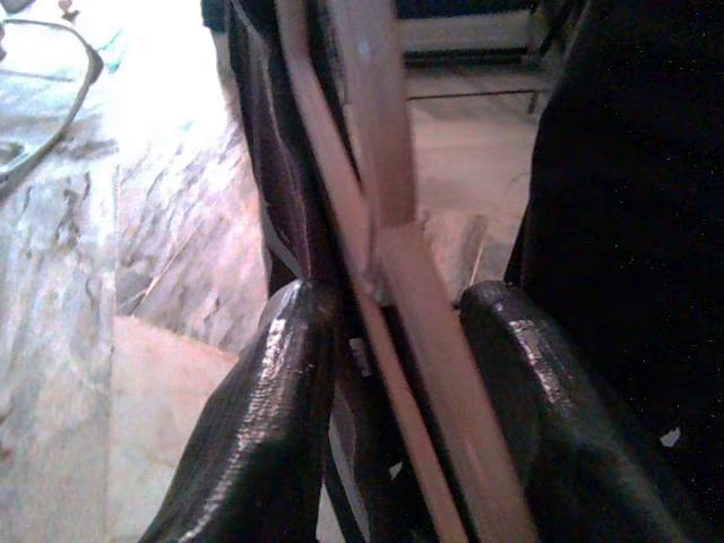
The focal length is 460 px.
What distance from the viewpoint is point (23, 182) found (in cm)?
111.1

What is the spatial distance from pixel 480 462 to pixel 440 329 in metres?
0.020

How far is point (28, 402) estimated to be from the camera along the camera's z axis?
0.810 m

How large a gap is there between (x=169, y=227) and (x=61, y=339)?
0.996 feet

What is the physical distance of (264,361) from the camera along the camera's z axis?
0.218ft

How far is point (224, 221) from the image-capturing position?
3.352 feet

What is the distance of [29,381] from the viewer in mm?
831

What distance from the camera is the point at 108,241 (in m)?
1.002

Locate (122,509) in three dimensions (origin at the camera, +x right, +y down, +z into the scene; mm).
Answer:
(-373, 379, 710)

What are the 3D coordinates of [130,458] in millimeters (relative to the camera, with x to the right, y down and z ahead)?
(-381, 317, 751)

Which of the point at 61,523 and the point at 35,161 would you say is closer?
the point at 61,523

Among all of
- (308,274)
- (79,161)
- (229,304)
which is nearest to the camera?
(308,274)

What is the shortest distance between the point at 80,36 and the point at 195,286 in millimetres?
806

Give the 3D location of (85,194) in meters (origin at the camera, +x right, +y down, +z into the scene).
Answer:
(-0.657, -0.169, 1.084)

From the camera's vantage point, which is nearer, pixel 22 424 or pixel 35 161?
pixel 22 424

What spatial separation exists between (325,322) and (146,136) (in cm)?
128.6

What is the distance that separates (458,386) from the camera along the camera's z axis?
0.070 metres

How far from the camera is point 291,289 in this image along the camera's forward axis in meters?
0.085

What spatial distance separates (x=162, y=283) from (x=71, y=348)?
19.9 centimetres

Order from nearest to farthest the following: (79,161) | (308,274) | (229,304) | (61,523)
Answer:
(308,274) → (61,523) → (229,304) → (79,161)

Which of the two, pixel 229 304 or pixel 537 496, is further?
pixel 229 304

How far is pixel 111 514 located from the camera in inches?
27.87

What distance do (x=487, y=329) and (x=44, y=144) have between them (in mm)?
1408
